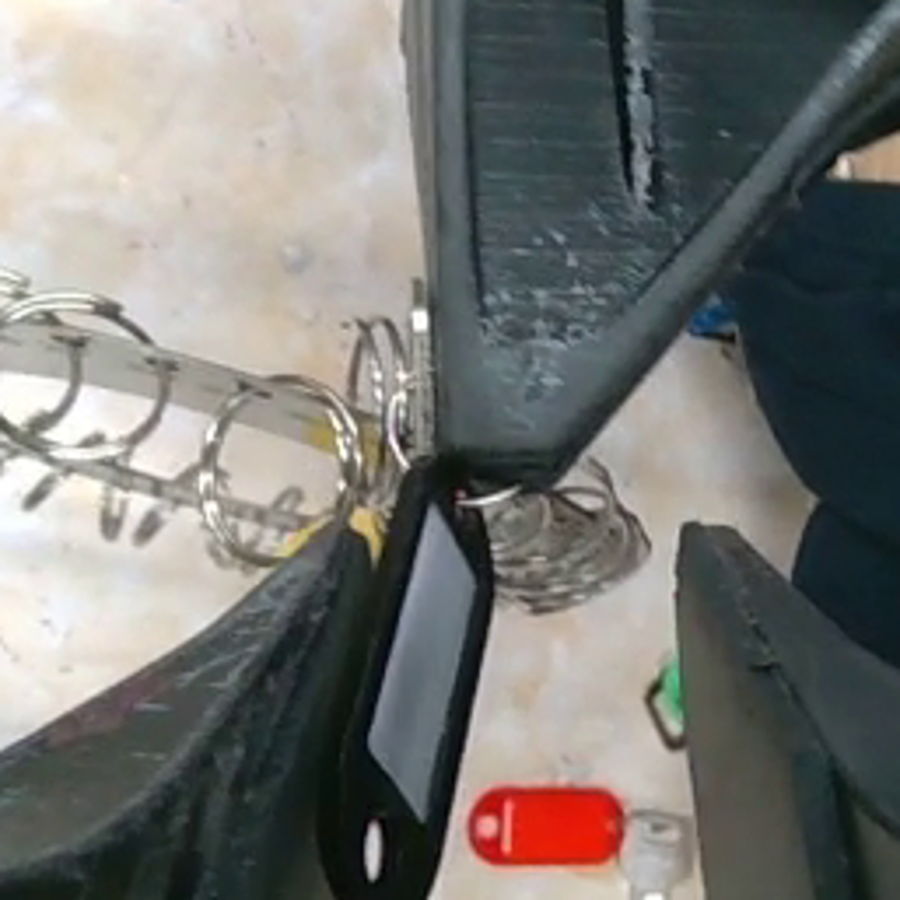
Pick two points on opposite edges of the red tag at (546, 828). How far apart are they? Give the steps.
True size: about 4.5 cm
Endpoints: (471, 828), (621, 828)
Size in pixels = 621 - 471 = 150 px
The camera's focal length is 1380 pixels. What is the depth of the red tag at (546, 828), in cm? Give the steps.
Distance from the camera = focal length * true size / size in pixels = 1380 * 4.5 / 150 = 41.4 cm
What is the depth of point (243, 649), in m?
0.105
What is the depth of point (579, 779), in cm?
40.7
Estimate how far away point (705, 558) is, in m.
0.133
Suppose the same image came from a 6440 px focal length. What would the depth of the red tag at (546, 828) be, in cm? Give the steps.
Distance from the camera = focal length * true size / size in pixels = 6440 * 4.5 / 150 = 193.2 cm
